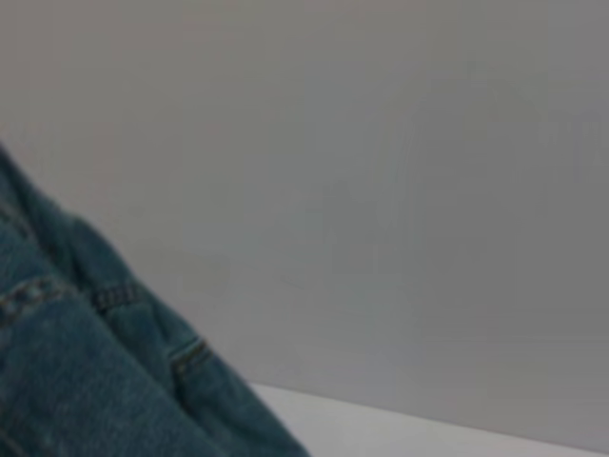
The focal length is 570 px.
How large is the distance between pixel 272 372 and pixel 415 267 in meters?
0.15

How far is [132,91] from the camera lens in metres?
0.43

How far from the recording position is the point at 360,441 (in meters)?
0.38

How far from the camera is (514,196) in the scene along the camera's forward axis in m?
0.33

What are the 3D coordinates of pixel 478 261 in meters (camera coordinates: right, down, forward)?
(0.101, 0.019, 0.350)

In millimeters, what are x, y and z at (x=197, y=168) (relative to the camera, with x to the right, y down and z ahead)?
(-84, -46, 426)

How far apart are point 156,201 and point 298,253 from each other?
12.7 cm

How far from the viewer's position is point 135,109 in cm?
43.5

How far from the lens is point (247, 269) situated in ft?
1.42

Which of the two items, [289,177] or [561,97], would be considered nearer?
[561,97]

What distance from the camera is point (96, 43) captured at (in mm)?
432

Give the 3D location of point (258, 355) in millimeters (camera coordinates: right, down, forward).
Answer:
(-41, 98, 451)

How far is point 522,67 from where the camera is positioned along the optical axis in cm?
31.1

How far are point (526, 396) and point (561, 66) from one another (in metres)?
0.20

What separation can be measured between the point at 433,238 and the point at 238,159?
5.82 inches

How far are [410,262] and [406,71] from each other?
11.8cm

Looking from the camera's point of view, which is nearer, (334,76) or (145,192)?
(334,76)

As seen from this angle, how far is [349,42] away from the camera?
1.145ft

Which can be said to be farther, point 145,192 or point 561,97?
point 145,192

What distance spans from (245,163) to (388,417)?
20.4 centimetres

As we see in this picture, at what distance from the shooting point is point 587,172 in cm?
31.0
